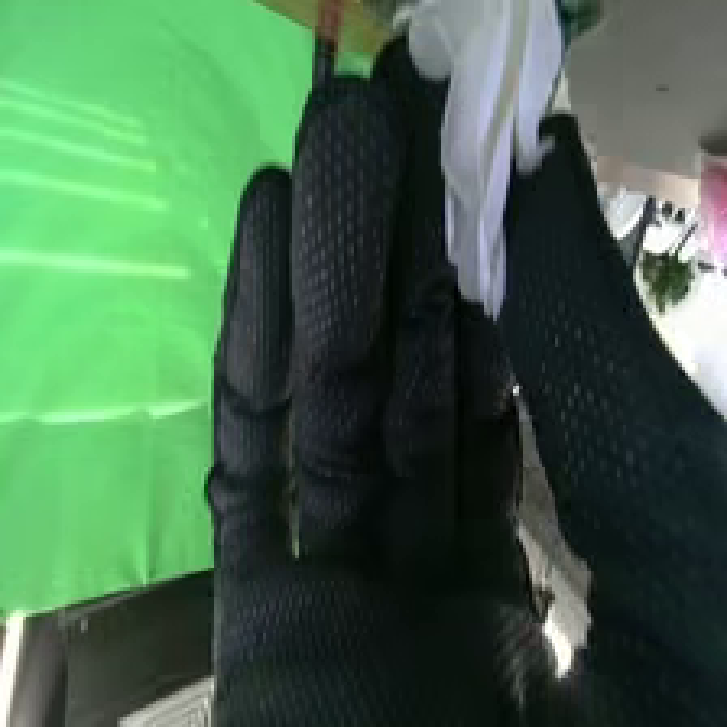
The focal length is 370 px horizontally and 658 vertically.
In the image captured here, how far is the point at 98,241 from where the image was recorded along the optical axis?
96.1 cm

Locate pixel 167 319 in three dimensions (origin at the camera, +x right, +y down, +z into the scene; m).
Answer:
(-0.612, -0.071, 1.117)

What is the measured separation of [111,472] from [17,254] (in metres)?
0.43

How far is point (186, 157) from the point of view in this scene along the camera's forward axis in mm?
1037

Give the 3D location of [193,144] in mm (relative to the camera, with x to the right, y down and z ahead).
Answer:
(-495, -347, 1038)

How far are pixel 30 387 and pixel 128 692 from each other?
126.2 centimetres

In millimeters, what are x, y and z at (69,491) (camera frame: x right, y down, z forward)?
(-870, 215, 1063)

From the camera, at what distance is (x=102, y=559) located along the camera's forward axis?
1.17 m

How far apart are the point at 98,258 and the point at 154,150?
0.22 metres

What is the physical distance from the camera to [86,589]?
3.800 feet

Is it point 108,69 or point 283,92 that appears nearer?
point 108,69

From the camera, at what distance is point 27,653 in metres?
1.90

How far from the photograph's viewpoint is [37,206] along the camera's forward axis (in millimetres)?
869

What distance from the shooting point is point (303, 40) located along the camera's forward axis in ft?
3.67

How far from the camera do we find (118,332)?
1.04m

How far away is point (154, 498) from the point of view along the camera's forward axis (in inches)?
48.45

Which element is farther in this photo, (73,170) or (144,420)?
(144,420)

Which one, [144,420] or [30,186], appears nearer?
[30,186]

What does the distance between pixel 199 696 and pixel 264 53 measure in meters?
1.65

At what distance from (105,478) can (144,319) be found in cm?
31.2

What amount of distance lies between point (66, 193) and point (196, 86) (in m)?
0.35
